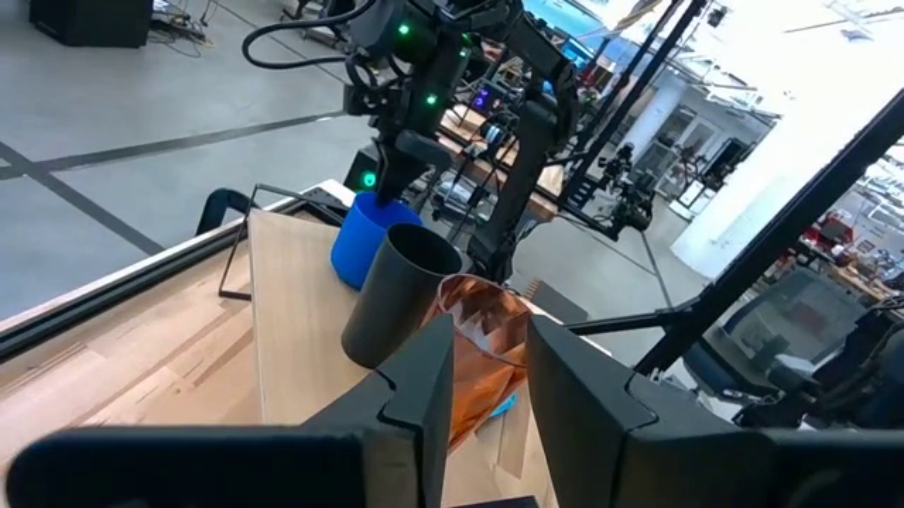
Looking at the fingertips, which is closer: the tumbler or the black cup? The tumbler.
